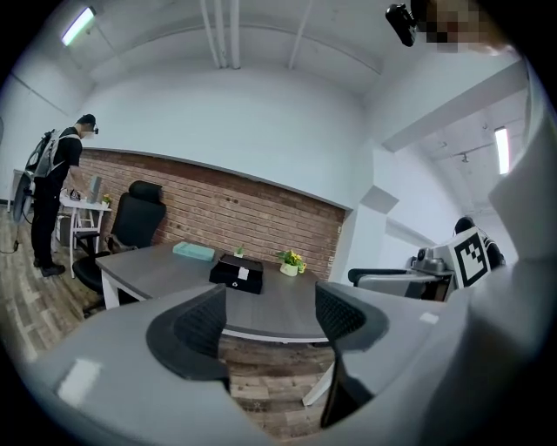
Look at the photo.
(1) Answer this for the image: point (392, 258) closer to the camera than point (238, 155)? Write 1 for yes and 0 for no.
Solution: 0
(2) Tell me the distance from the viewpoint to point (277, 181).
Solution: 105.1 cm
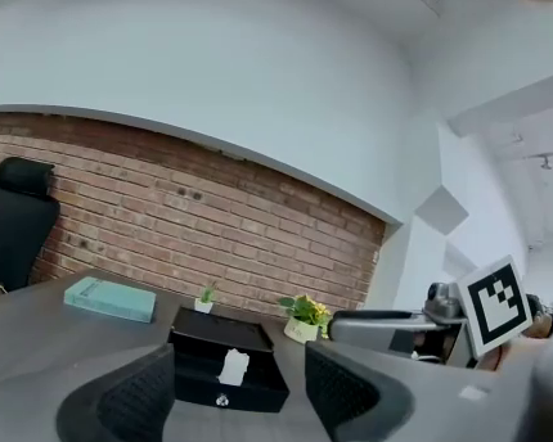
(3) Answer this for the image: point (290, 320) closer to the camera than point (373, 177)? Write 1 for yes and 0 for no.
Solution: 1
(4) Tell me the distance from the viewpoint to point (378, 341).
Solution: 13.9 cm
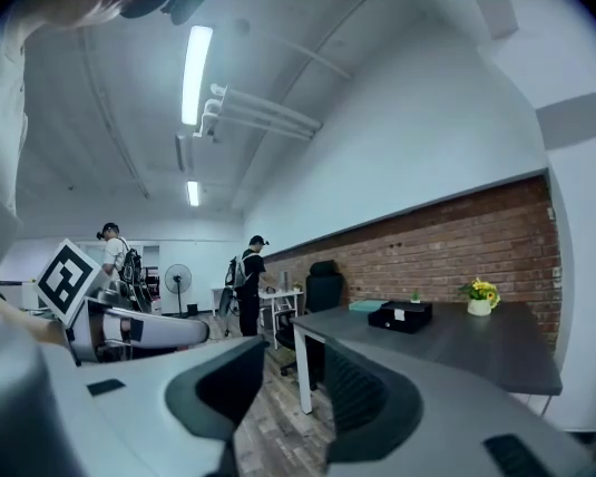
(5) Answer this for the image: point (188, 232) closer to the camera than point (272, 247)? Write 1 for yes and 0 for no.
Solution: 0
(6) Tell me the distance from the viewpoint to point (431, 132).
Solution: 86.5 cm
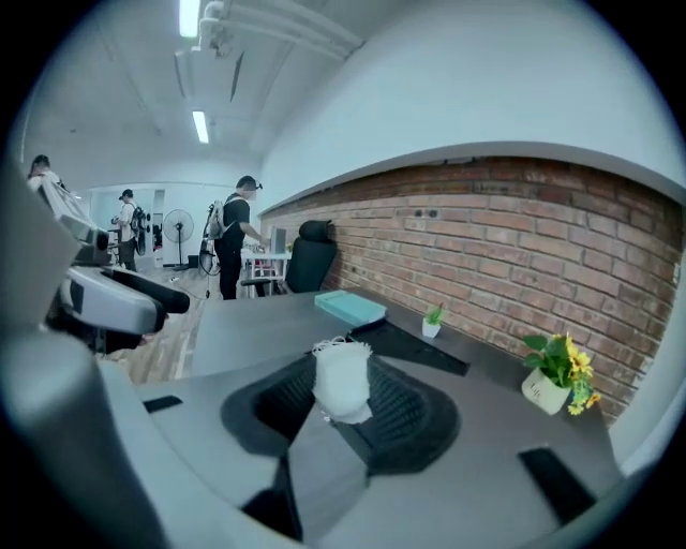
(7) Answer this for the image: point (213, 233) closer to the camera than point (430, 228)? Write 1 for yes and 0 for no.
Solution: 0
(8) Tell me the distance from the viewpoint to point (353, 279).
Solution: 106.7 cm
